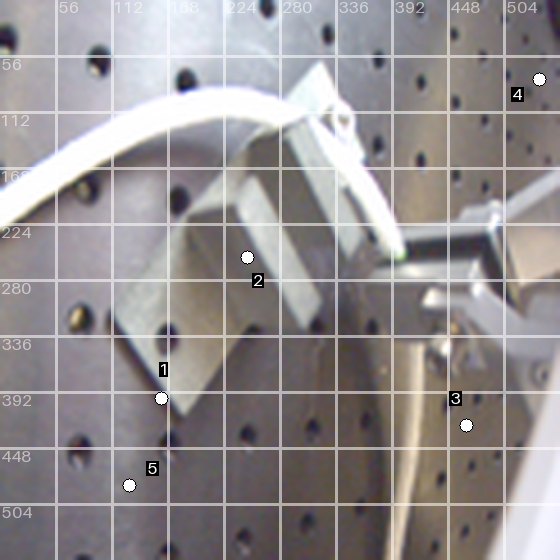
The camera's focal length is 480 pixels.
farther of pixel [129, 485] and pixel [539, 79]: Pixel [539, 79]
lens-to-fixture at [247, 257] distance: 110 mm
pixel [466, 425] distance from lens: 201 mm
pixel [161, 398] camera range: 121 mm
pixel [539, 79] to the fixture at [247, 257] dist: 223 mm
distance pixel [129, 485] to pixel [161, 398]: 19 mm
